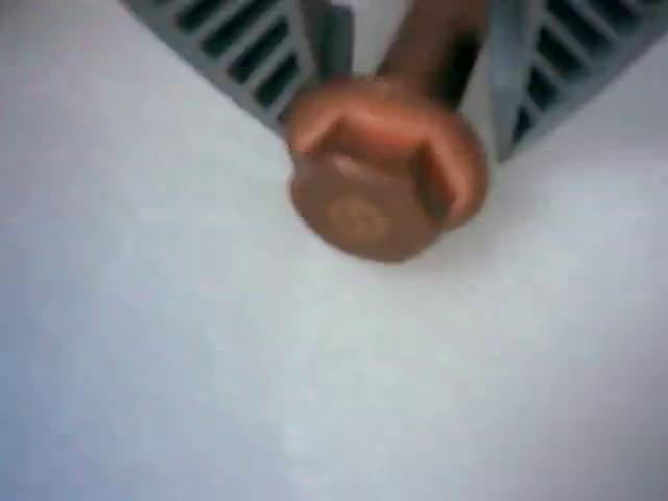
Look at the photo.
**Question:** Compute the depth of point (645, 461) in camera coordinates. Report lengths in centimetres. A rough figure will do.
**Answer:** ~16 centimetres

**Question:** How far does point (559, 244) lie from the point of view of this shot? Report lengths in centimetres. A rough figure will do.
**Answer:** ~12 centimetres

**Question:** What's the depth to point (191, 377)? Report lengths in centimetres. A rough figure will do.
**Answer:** ~13 centimetres

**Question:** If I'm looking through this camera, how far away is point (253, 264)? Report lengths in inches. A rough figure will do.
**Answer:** ~5 inches

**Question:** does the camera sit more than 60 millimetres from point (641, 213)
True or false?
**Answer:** true

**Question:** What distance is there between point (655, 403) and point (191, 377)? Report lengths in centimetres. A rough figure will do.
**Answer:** ~14 centimetres

